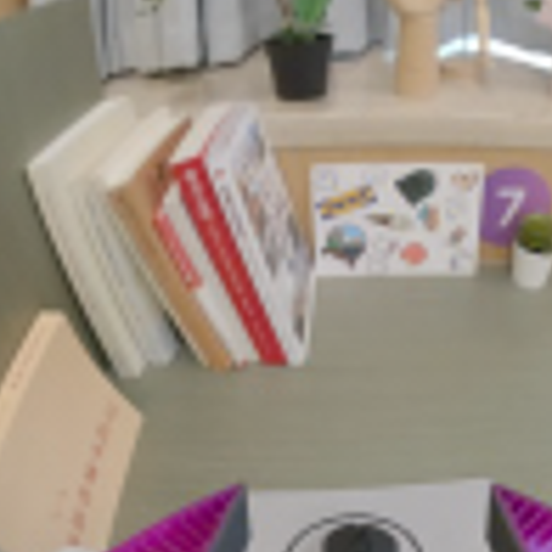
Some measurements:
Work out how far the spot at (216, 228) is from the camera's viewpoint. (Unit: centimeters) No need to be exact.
43 centimeters

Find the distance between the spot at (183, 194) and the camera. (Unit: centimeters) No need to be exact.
41 centimeters

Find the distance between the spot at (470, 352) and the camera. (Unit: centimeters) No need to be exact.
50 centimeters

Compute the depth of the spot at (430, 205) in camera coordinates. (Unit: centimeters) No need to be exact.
57 centimeters

